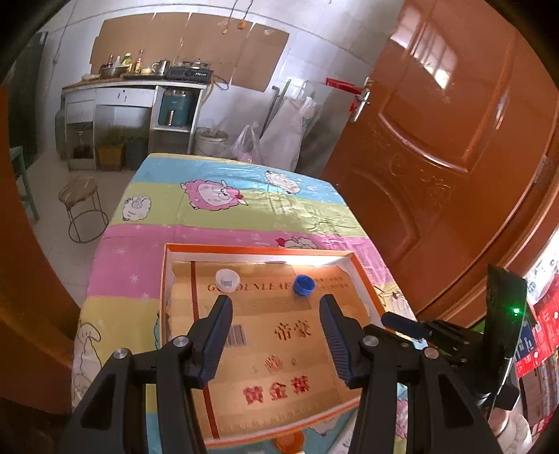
Please compare pixel column 370, row 123 and pixel column 121, row 306 and say which is nearer to the camera.

Pixel column 121, row 306

distance from camera to pixel column 232, row 152?

Around 115.9 cm

the depth at pixel column 386, row 211?

Around 71.6 cm

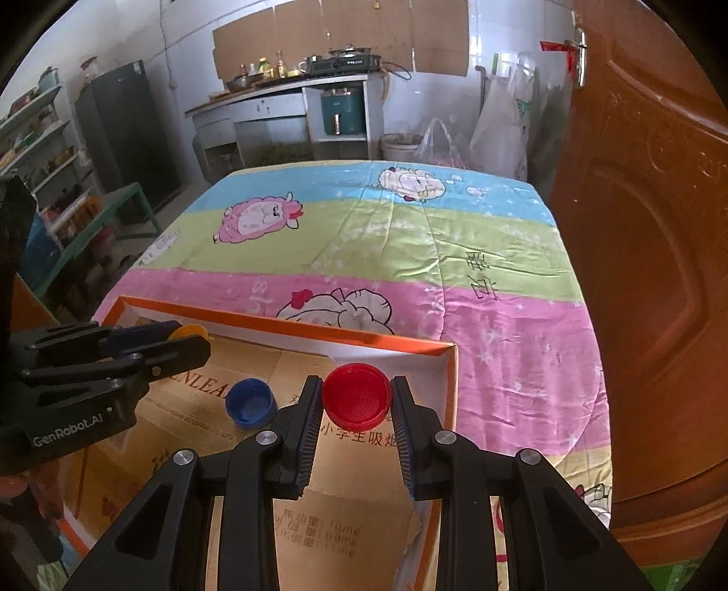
Please compare pixel column 277, row 177 and pixel column 532, row 416 and say which is nearer to the camera.

Pixel column 532, row 416

distance from camera to pixel column 297, row 177?

Around 38.3 cm

the depth at pixel column 508, row 406?

Around 15.2 cm

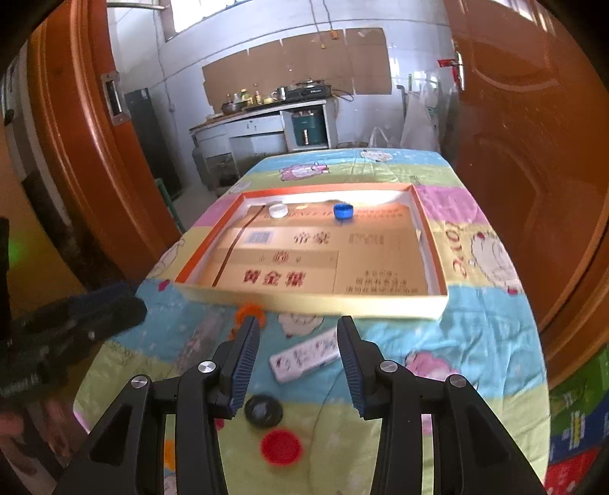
Please compare pixel column 220, row 391 and pixel column 192, row 121 and say which is nearer to the camera.

Pixel column 220, row 391

distance from camera to pixel column 236, row 402?

Around 6.9 cm

the depth at pixel column 470, row 229?

Around 28.0 cm

